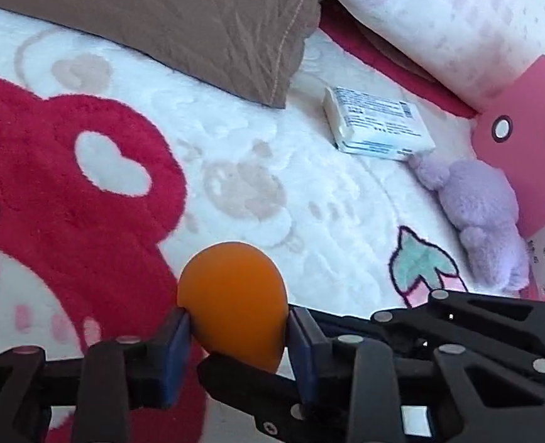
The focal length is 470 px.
Prompt: Can you tell me which is farther away, the white packet at (378, 122) or the orange ball at (234, 301)?
Response: white packet

Prompt: Can you tell me which is farther away, point (186, 425) or the purple plush at (482, 215)?
Response: purple plush at (482, 215)

Prompt: Can you tell me which is farther away, point (76, 181) or point (180, 437)?
Response: point (76, 181)

Prompt: Can you tell me which is farther away, point (518, 107) or point (92, 67)?
Response: point (518, 107)

